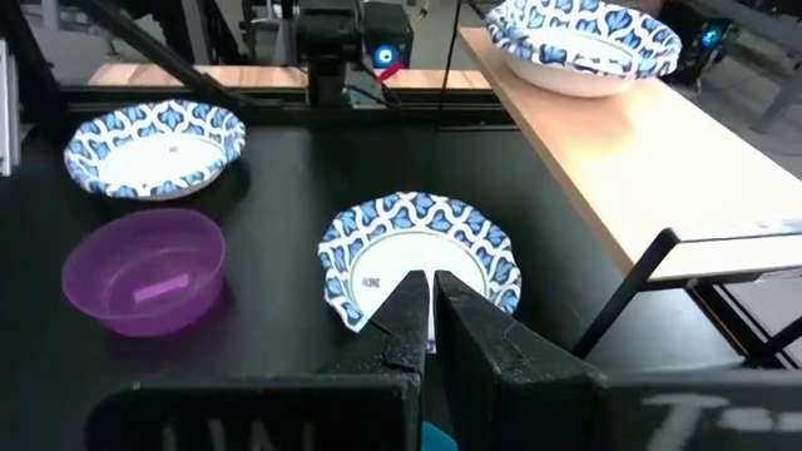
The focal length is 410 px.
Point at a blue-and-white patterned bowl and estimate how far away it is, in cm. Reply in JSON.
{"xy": [148, 152], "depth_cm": 49.9}
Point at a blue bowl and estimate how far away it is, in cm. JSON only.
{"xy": [549, 19], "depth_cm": 45.5}
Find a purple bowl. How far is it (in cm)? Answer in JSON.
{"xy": [143, 269], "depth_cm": 37.1}
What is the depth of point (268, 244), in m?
0.411
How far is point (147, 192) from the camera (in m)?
0.394
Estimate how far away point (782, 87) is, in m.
2.683
